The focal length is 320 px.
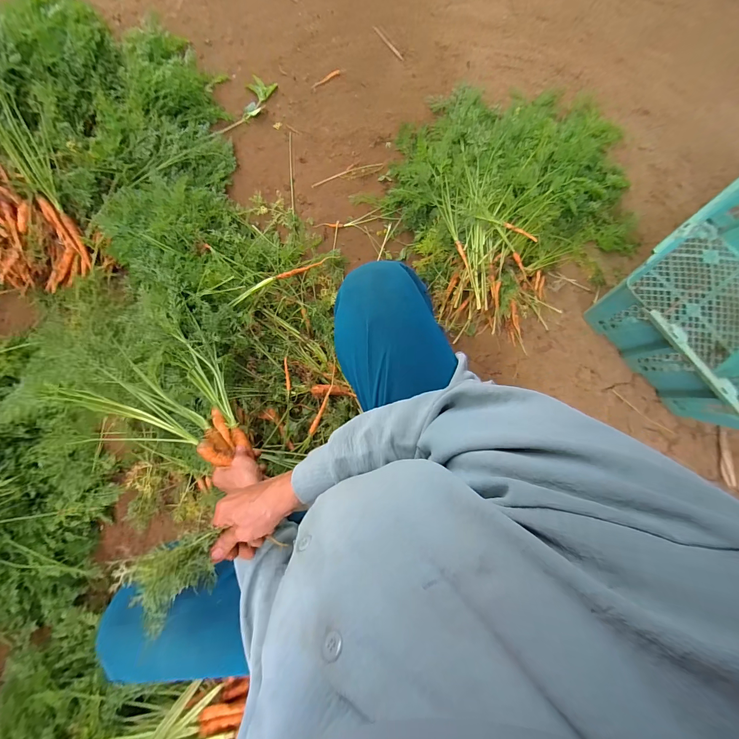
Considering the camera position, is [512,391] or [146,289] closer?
[512,391]

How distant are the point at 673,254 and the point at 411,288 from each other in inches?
30.59

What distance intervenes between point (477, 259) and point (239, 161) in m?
0.670

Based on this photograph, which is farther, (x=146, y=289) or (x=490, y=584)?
(x=146, y=289)

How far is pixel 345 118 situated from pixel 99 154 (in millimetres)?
596

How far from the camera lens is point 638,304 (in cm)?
59.6

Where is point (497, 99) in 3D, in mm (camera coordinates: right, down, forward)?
(339, -714, 848)

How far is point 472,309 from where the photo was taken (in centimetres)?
77.2

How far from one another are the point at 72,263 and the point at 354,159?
74.6cm

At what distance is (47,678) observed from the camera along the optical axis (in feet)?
2.066

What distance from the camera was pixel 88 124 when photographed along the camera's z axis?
762mm

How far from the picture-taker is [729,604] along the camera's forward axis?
100mm

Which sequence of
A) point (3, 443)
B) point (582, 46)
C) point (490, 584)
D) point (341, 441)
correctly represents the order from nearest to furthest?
1. point (490, 584)
2. point (341, 441)
3. point (3, 443)
4. point (582, 46)

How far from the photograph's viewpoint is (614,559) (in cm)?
12.3

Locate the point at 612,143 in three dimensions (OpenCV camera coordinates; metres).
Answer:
(0.607, -0.564, 0.801)

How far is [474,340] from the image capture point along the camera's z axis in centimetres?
77.5

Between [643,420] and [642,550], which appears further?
[643,420]

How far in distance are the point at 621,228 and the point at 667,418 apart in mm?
455

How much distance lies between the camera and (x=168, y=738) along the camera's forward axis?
57.3cm

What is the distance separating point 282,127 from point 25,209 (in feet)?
2.061

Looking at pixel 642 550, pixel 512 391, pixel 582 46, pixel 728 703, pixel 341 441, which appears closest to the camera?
pixel 728 703

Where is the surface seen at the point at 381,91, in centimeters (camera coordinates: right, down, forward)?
(3.1, -74.6, 86.0)

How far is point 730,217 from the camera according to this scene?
0.759m
